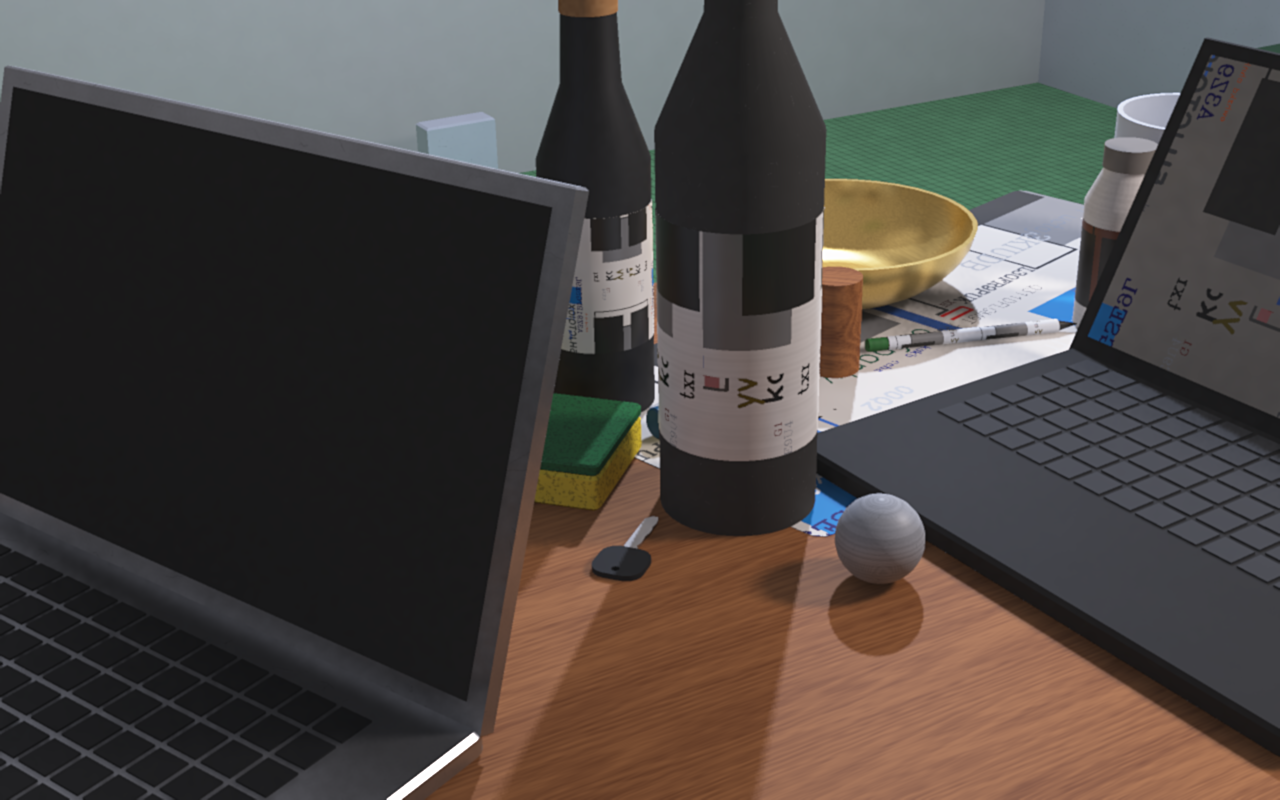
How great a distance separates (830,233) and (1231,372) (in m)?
0.325

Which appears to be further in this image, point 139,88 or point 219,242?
point 139,88

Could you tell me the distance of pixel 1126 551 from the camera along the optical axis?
0.726 meters

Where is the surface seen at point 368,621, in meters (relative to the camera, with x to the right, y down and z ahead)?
(-0.108, 0.088, 0.648)

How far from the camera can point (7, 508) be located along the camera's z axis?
77.7 cm

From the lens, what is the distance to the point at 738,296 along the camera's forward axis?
71.6cm

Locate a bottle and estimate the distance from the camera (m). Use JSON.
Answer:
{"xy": [616, 212], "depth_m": 0.833}

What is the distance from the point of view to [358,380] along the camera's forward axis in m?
0.646

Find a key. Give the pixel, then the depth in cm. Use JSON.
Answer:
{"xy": [626, 556], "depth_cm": 74.9}

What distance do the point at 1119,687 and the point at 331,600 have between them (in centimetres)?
31.8

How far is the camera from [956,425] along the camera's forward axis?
84.2 cm

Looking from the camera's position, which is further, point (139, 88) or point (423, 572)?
point (139, 88)

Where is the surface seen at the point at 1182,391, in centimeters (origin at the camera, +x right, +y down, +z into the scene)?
(28.8, -0.5, 86.8)

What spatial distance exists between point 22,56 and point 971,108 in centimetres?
220.3

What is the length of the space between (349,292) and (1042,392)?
40.1cm

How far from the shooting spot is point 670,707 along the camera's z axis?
2.131 feet

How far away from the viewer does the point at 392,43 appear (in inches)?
133.31

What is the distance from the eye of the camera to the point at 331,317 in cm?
65.3

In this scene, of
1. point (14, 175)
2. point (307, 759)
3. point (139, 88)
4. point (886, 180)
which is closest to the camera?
point (307, 759)
